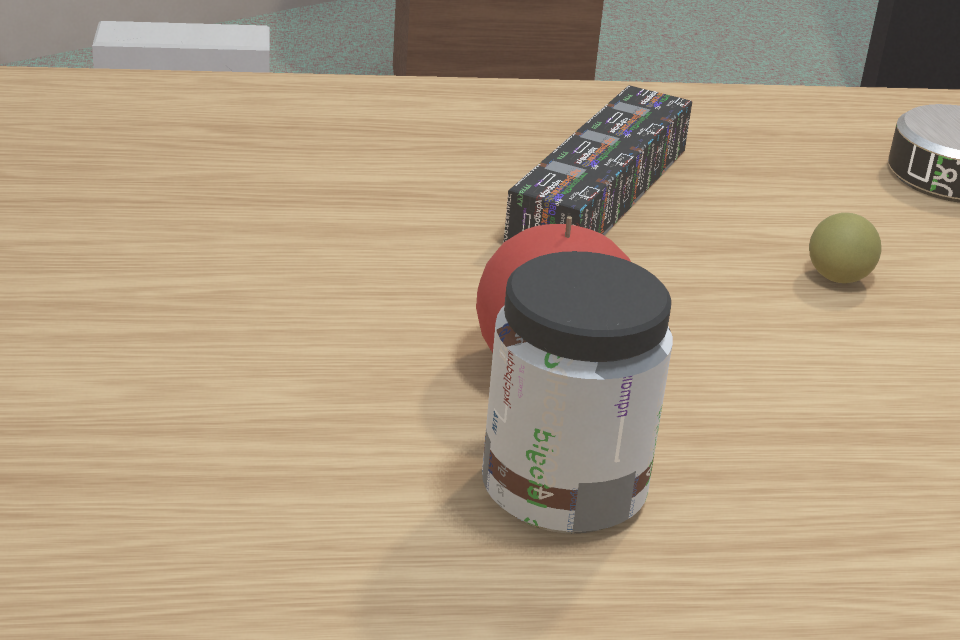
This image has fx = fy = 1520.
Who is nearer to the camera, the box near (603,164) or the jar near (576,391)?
The jar is in front.
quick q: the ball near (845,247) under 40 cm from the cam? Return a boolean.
False
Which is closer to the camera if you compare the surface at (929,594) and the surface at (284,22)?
The surface at (929,594), by the look of it.
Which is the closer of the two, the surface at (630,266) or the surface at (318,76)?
I'd say the surface at (630,266).
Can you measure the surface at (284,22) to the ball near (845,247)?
approx 261.5 cm
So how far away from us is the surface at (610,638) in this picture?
Depth: 60.0 cm.
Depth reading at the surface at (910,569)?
65.0 cm or so.
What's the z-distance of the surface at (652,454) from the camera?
That's 65.3 cm.
